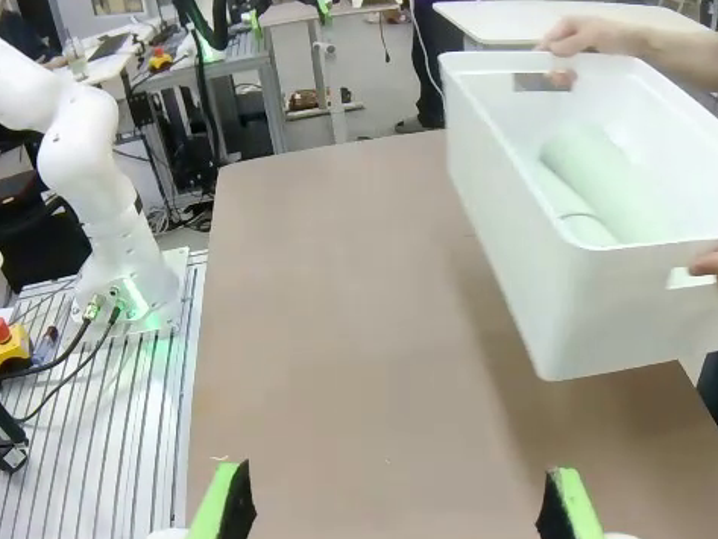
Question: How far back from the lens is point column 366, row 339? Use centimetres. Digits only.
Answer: 67.9

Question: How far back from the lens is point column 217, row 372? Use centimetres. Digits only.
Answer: 66.1

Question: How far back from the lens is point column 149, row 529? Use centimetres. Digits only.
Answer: 63.9

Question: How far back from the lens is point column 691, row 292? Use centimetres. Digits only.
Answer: 37.3

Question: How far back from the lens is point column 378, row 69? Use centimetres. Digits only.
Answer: 389.4

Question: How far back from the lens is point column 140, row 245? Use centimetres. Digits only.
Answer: 91.4

